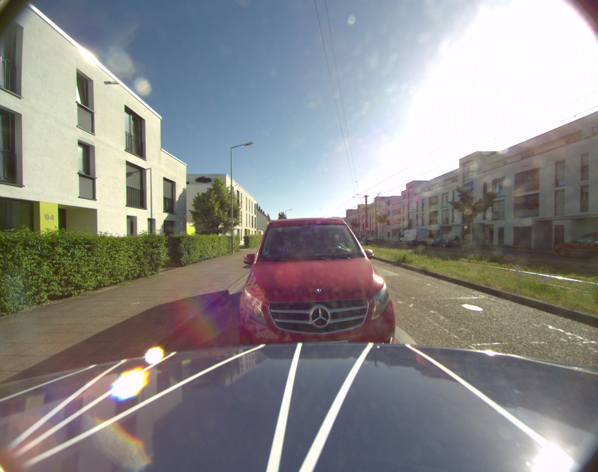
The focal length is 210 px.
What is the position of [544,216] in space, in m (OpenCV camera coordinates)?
(25.10, -2.23, 21.56)

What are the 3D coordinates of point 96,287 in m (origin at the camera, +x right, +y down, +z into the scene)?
(-5.36, 1.28, 5.54)

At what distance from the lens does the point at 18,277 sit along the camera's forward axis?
152 inches

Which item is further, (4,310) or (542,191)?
(542,191)

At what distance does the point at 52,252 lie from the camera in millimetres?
4419

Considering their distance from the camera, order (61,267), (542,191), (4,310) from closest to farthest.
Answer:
(4,310) → (61,267) → (542,191)

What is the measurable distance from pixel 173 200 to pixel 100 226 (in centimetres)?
613

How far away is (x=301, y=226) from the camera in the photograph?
4.09 metres

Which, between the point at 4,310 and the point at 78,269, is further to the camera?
the point at 78,269

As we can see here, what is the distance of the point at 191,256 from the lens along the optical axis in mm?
10296

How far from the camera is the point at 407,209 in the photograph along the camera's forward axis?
1887 inches

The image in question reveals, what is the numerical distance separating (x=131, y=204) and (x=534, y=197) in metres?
37.7

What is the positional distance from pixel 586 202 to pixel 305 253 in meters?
28.2

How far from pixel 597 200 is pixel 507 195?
7.80 meters

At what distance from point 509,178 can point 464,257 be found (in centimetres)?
1971

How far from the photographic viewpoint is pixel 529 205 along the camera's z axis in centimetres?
2419

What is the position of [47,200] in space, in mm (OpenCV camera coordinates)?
(-8920, -1336, 7413)

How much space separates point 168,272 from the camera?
8776mm

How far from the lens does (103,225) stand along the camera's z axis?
9571 millimetres

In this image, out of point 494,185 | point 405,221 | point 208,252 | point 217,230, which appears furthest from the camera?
point 405,221

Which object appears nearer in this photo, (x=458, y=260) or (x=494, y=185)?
(x=458, y=260)

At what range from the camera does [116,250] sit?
19.6 ft

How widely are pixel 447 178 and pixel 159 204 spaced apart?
142 ft
